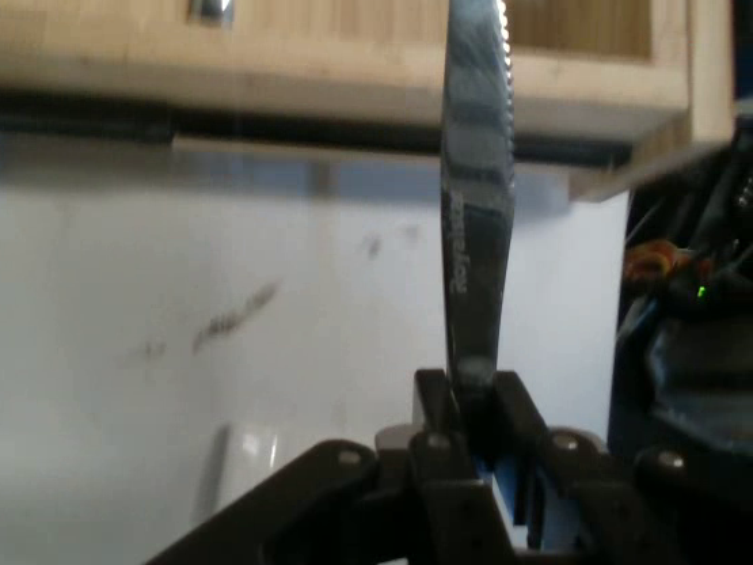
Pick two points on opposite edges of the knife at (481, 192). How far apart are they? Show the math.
Physical size ≈ 1.4 cm
Opposite edges: (441, 192), (513, 192)
Size in pixels = 513 - 441 = 72 px
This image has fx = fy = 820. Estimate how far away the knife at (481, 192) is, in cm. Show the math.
Depth = focal length · physical size / size in pixels = 820 · 1.4 / 72 = 15.9 cm
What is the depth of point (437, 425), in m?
0.15
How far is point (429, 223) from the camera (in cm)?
39.9
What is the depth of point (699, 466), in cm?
13.6
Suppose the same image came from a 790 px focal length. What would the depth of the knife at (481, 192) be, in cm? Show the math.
Depth = focal length · physical size / size in pixels = 790 · 1.4 / 72 = 15.4 cm
